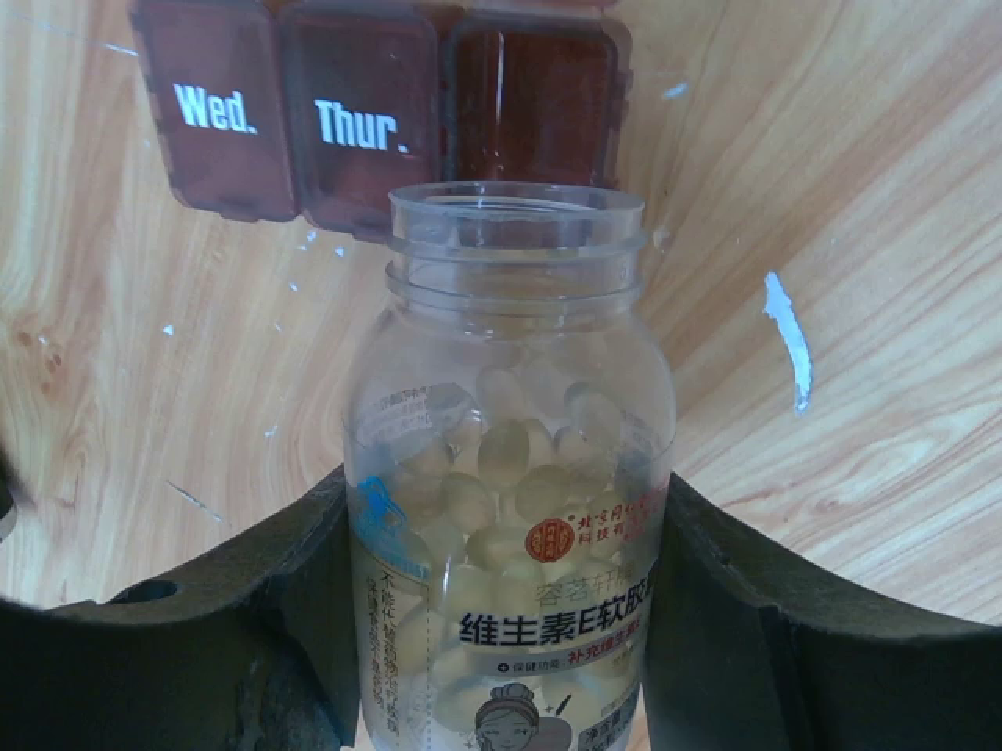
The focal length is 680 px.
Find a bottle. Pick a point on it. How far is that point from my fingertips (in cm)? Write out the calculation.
Where the fingertips would meet: pixel (506, 461), depth ≈ 14.9 cm
Bottle: pixel (512, 407), depth ≈ 8.1 cm
Ahead = object depth − fingertip depth = 8.1 − 14.9 = -6.8 cm
Right of the fingertips ≈ 0.1 cm
Down from the fingertips ≈ -1.4 cm
Total distance = √(ahead² + right² + down²) = √((-6.8)² + 0.1² + (-1.4)²) = 6.9 cm
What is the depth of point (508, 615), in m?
0.087
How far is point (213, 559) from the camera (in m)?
0.086
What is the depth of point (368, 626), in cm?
10.4
